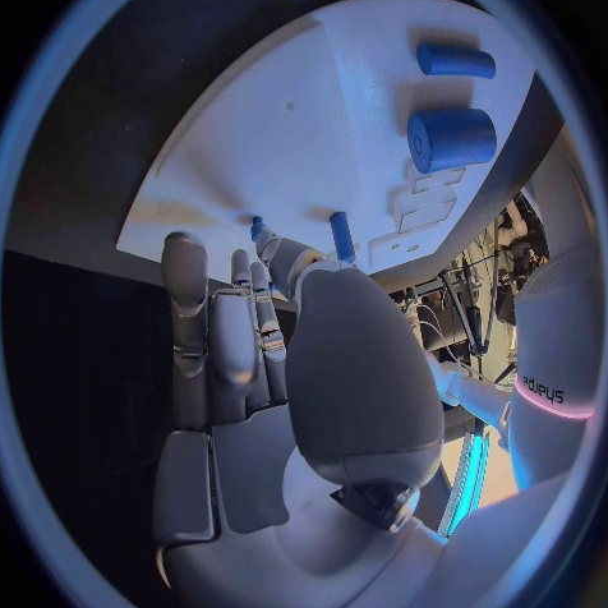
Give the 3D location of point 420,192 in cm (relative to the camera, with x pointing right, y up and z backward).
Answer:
(11.1, 8.4, -12.8)

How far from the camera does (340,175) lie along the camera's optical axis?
119 mm

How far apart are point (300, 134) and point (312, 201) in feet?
0.185

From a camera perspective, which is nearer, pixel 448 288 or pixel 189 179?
pixel 189 179

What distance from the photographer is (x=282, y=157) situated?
0.096 meters

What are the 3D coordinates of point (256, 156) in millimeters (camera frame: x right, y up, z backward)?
(-29, 73, -89)

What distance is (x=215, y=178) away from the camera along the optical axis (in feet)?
0.304

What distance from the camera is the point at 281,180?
4.44 inches

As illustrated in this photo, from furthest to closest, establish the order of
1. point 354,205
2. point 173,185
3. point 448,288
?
point 448,288
point 354,205
point 173,185

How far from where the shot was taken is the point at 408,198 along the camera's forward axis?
0.141 m

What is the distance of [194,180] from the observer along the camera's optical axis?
0.291 ft

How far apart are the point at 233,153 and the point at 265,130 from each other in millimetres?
22

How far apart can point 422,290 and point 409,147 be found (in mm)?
1536

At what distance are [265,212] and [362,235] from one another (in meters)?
0.136

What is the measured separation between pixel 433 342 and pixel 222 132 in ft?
5.987

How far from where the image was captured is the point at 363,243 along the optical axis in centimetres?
23.5

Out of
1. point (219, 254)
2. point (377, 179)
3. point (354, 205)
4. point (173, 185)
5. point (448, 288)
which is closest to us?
point (173, 185)

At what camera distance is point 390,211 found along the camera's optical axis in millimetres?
175

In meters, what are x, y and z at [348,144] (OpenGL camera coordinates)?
(0.030, 0.086, -0.095)

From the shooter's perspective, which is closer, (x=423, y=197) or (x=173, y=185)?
(x=173, y=185)

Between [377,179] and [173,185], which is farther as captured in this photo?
[377,179]

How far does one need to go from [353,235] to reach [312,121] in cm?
14.5

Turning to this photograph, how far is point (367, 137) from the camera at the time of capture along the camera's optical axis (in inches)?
3.61
